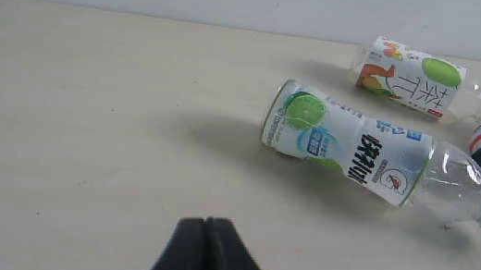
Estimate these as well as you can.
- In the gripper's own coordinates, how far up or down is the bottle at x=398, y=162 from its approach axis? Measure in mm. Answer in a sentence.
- The gripper's vertical error to the bottle at x=398, y=162, expressed in its own frame, is 84 millimeters down.
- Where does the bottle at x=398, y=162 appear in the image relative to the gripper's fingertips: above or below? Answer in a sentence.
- In the image, the bottle at x=398, y=162 is above the gripper's fingertips.
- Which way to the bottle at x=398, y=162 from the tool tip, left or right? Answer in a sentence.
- The side of the gripper that the bottle at x=398, y=162 is on is the right.
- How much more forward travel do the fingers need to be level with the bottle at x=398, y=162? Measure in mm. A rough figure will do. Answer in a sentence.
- The approach depth from the fingertips to the bottle at x=398, y=162 is about 240 millimeters.
